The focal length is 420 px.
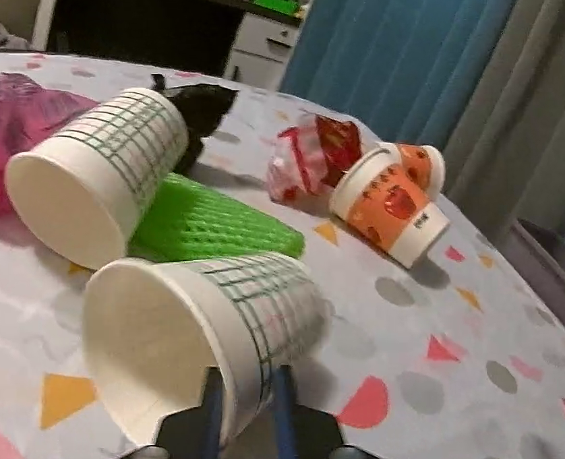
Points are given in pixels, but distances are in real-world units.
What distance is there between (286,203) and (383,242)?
3.33 inches

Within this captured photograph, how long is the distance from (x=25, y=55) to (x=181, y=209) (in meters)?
0.504

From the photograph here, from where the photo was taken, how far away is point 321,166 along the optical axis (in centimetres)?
32.1

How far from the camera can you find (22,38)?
1.204 metres

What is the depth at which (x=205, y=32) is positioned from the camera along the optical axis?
141.9 cm

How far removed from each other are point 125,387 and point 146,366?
1.2 centimetres

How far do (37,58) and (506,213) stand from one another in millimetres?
813

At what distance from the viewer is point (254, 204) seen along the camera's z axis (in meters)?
0.314

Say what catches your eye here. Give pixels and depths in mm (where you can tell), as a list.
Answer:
- pink bag (7, 134): 165 mm
- red wrapper (311, 154): 317 mm
- green grid (201, 328)
- black bag (205, 110): 287 mm
- green foam net (215, 222)

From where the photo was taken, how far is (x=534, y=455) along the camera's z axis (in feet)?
0.624

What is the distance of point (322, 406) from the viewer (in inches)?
6.77

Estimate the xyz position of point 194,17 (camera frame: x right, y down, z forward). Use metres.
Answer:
(-0.314, -0.818, 1.389)

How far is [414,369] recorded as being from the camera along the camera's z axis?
219 millimetres

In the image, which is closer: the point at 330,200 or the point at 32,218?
the point at 32,218

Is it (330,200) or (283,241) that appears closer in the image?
(283,241)

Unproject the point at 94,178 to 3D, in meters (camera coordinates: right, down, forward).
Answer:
(-0.073, -0.021, 0.148)

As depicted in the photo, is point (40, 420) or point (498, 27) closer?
point (40, 420)

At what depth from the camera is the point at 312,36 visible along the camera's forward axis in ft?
4.357
